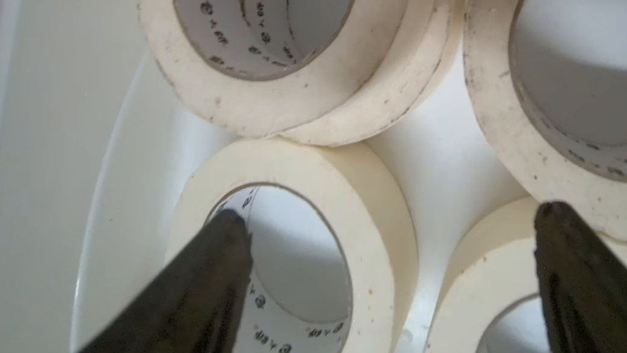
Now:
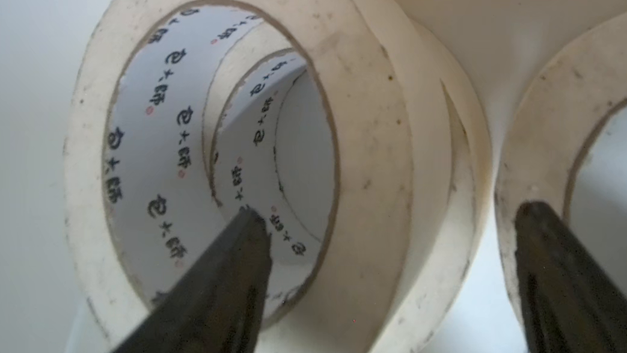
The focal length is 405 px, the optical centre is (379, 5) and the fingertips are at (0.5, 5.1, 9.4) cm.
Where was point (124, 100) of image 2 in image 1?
out of view
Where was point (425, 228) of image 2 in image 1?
[417, 13]
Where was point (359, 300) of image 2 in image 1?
[368, 46]
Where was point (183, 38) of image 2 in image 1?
out of view
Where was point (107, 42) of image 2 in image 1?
out of view
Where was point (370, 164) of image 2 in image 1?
out of view
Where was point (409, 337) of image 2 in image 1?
[390, 112]
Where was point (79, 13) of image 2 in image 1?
out of view
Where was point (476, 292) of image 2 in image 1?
[437, 107]
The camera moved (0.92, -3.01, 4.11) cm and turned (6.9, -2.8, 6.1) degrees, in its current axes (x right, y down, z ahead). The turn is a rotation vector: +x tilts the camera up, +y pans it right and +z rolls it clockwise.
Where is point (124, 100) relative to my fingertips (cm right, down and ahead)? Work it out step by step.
Same point in image 1: out of view, so can't triangulate
Depth by eye ≈ 12.0 cm
Right of the camera ≈ -7.6 cm
Down from the camera ≈ 2.6 cm
Offset = (right, down, depth) - fingertips = (-7.6, 2.6, 12.0) - (0.5, 5.1, 9.4) = (-8.1, -2.5, 2.6) cm
Between the fingers? no
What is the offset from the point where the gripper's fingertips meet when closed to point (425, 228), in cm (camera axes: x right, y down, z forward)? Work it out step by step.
Same point in image 1: (417, 13)
Lens distortion: small, but non-square pixels can throw off triangulation
Depth by eye ≈ 9.2 cm
Right of the camera ≈ 1.0 cm
Down from the camera ≈ 4.7 cm
Offset = (right, down, depth) - fingertips = (1.0, 4.7, 9.2) - (0.5, 5.1, 9.4) = (0.5, -0.4, -0.2) cm
Between the fingers? yes
